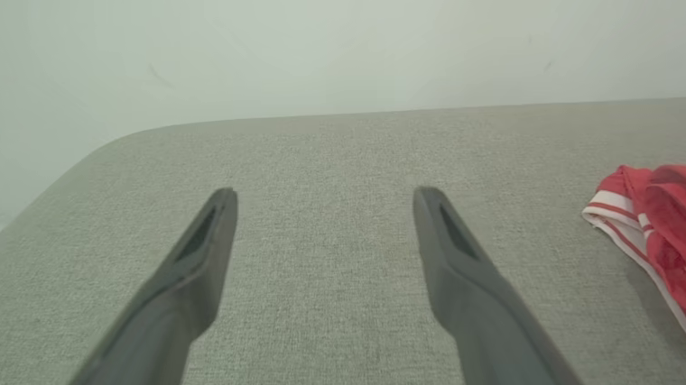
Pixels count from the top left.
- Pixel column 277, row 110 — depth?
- About 70.6 centimetres
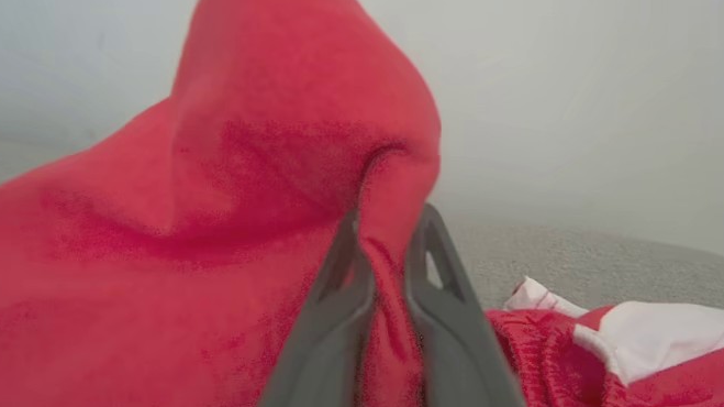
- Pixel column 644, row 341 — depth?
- About 20.4 centimetres
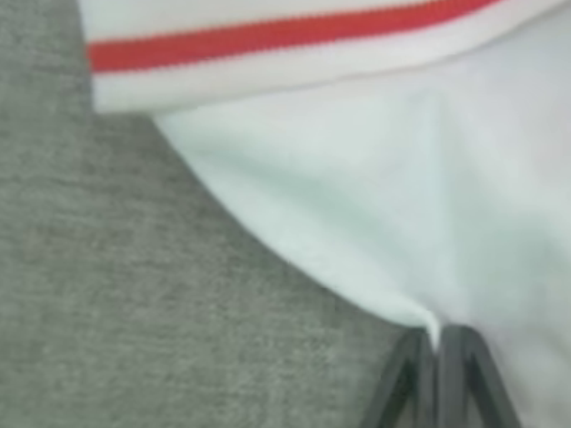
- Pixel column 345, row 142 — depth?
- About 10.2 centimetres
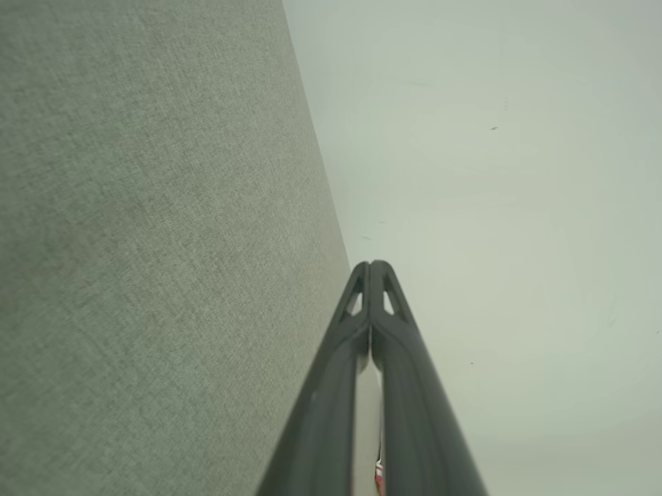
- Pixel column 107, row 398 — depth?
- About 15.4 centimetres
